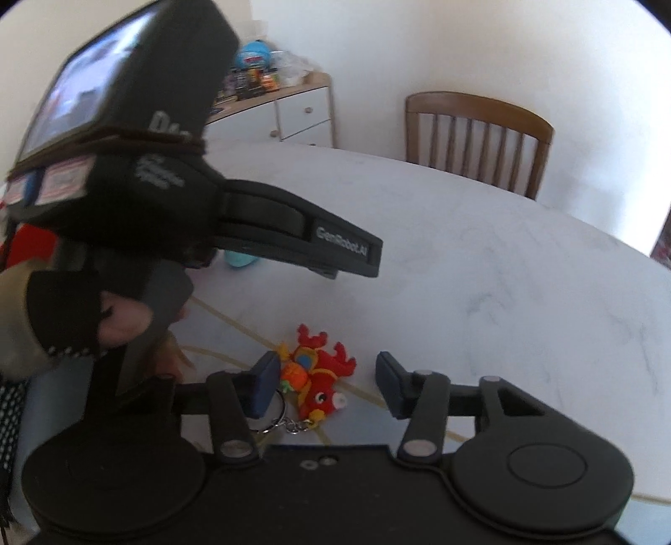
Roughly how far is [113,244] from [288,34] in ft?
4.15

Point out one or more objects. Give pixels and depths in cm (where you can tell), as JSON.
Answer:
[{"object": "keyring", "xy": [273, 415]}, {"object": "red plush dragon keychain", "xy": [319, 380], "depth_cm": 15.5}]

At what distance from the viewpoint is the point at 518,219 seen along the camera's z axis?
0.888ft

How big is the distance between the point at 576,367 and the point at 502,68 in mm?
920

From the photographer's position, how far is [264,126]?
2.635 ft

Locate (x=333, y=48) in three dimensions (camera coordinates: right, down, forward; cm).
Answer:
(1.5, -84.3, 87.1)

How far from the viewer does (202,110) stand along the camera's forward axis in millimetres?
75

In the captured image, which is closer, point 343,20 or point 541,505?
point 541,505

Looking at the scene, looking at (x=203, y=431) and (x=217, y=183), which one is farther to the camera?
(x=203, y=431)

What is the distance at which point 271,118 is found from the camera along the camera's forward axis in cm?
81.1

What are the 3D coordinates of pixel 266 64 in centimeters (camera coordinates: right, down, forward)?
(-22.8, -79.8, 90.1)

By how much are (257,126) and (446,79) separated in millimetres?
601

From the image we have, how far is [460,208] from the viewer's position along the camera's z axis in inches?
11.42

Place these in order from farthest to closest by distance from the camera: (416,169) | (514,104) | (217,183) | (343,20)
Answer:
(343,20), (514,104), (416,169), (217,183)

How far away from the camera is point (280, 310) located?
20.9 cm

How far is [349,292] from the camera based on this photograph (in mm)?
217

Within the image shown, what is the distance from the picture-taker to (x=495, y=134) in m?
0.76

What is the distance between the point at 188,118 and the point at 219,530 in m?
0.09
